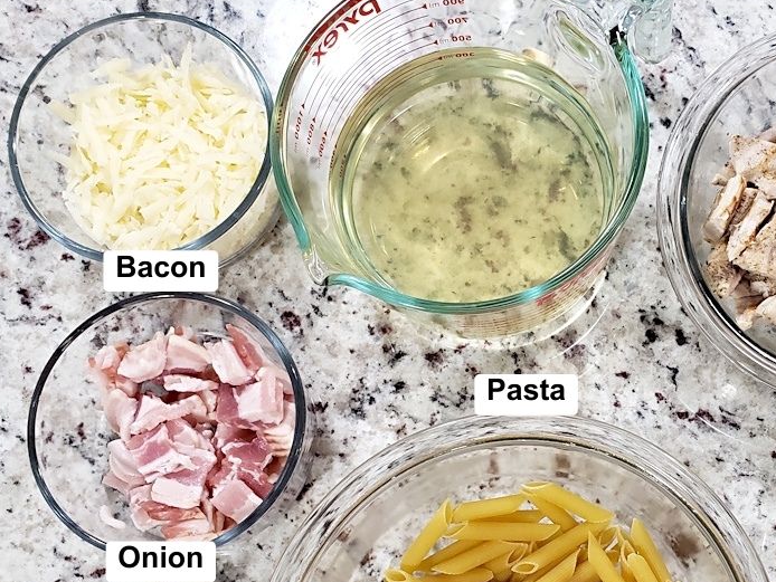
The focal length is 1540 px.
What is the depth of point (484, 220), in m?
0.61
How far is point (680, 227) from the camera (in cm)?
61.2
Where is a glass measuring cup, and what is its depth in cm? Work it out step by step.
Pixel: (423, 59)
Edge pixels: (282, 200), (669, 19)
Apparent size = √((669 - 282)² + (200 - 19)²) = 427 px
Physical size ≈ 16.4 cm
Distance = focal length · physical size / apparent size = 1540 · 16.4 / 427 = 59.1 cm
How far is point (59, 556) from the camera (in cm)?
64.3
